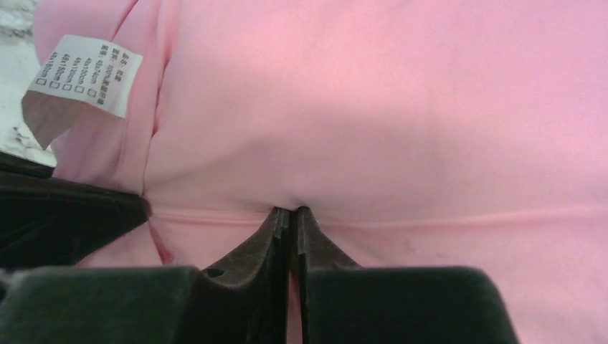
Find the distance between the spot at (184, 134) and the camera. 12.6 cm
Find the distance between the spot at (371, 72) and the camera. 12.7 cm
Find the distance between the spot at (117, 127) and the camera. 12.4 cm
Find the distance between the spot at (535, 186) and the camera. 12.8 cm
Find the distance between the spot at (292, 182) and the camera. 13.2 cm
Find the distance between the spot at (262, 246) and the camera. 9.4 cm
